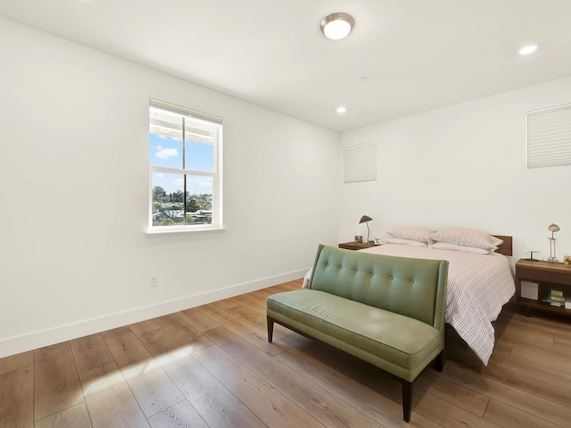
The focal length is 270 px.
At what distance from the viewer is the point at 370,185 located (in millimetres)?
4652

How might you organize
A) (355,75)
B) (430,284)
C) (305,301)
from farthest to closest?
(355,75)
(305,301)
(430,284)

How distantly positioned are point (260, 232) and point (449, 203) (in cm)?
273

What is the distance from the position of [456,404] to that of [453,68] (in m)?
2.99

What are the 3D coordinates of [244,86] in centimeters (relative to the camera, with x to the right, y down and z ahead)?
(-49, -153, 327)

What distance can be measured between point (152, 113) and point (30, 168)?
47.7 inches

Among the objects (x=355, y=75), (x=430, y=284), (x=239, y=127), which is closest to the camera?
(x=430, y=284)

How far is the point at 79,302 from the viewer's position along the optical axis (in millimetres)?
2517

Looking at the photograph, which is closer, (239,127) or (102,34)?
(102,34)

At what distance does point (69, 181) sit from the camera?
2472mm

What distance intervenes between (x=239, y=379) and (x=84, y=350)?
1.41 m

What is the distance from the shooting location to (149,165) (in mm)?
2936

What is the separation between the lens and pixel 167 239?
304 cm

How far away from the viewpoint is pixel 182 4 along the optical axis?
1.99m

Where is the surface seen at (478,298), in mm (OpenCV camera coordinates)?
(1525, 667, 2076)

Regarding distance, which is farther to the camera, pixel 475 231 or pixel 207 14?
pixel 475 231

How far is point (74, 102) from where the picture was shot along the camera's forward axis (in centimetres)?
249

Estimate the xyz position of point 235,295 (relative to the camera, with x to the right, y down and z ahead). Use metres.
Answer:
(-0.66, 1.08, 3.61)

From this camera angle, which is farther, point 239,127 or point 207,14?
point 239,127

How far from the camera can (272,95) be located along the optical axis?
3.50 meters

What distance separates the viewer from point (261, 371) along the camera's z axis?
1.97m

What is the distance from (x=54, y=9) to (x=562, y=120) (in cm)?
494

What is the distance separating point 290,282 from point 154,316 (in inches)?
78.2
